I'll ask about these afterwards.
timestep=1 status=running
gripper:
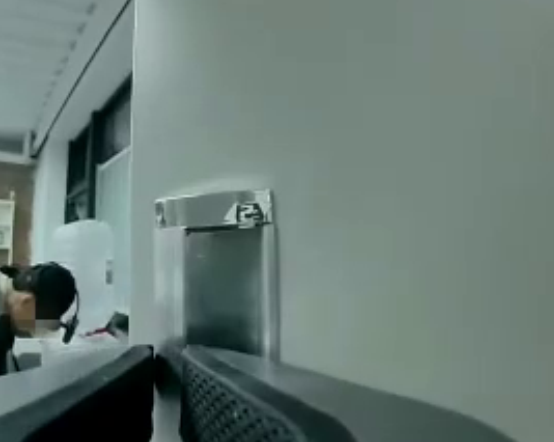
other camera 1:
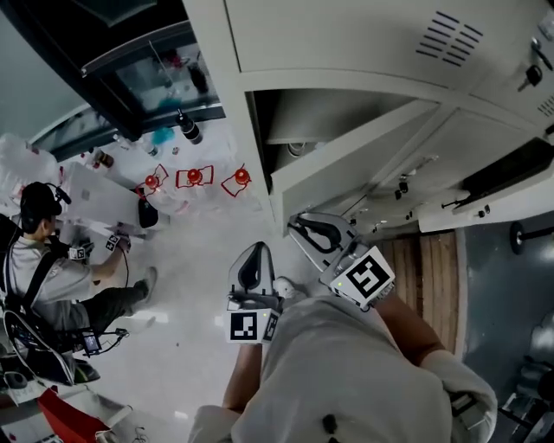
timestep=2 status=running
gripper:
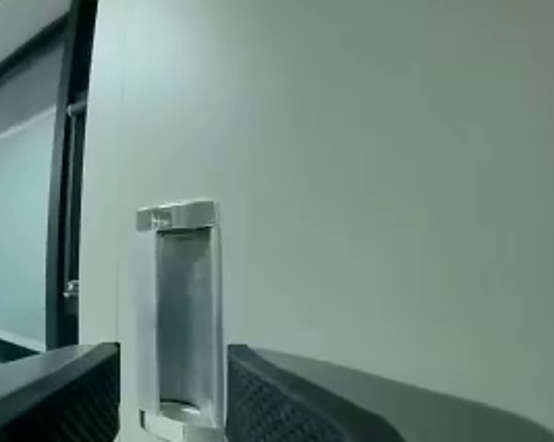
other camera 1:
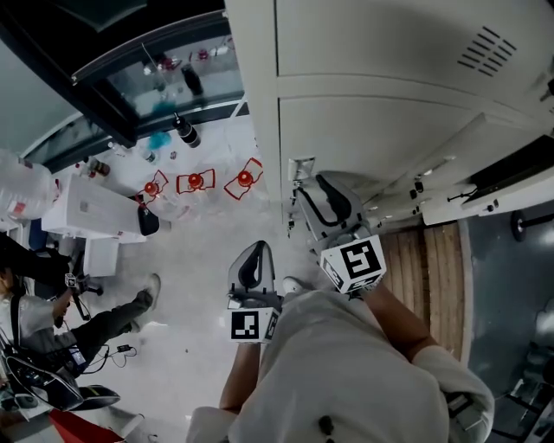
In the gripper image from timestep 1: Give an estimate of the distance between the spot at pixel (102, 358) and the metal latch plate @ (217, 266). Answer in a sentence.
The actual distance between the spot at pixel (102, 358) and the metal latch plate @ (217, 266) is close to 4.9 centimeters.
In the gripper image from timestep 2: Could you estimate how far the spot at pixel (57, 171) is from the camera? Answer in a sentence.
Measured from the camera, the spot at pixel (57, 171) is 103.2 centimeters away.
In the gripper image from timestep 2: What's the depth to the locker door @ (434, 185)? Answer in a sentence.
The camera is separated from the locker door @ (434, 185) by 10.7 centimeters.
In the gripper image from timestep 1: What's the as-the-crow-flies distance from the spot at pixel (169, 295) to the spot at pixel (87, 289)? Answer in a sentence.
The spot at pixel (169, 295) and the spot at pixel (87, 289) sit about 117.7 centimeters from each other.
